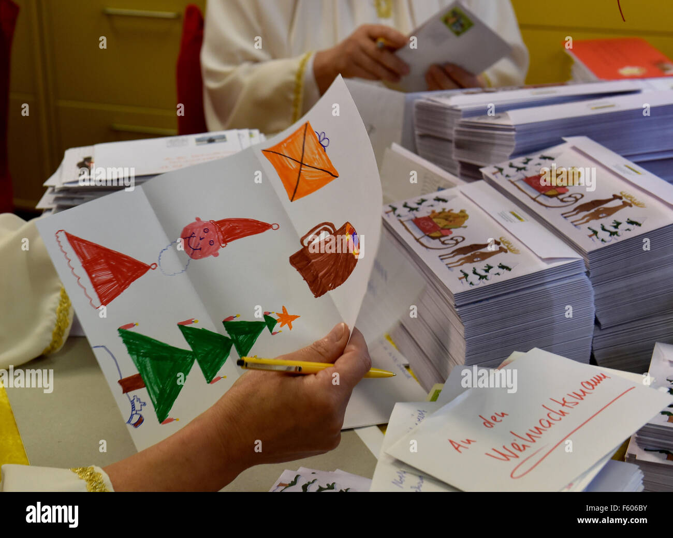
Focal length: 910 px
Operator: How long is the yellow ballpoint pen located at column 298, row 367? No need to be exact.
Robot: About 14 cm
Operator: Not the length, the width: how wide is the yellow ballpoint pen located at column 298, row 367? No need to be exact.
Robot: About 1 cm
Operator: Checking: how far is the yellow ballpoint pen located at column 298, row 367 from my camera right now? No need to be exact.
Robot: About 80 cm
